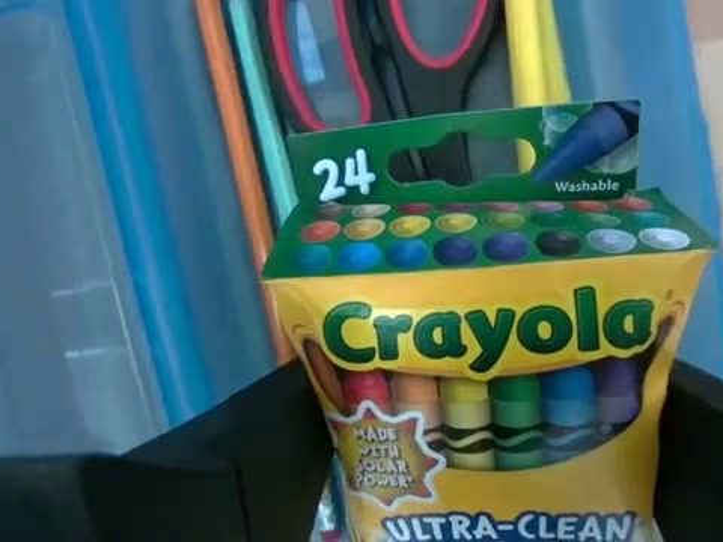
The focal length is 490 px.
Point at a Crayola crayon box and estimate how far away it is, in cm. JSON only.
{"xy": [484, 300], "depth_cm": 6.9}
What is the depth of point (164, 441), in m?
0.062
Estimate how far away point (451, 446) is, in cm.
7.5
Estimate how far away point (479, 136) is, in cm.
9.3
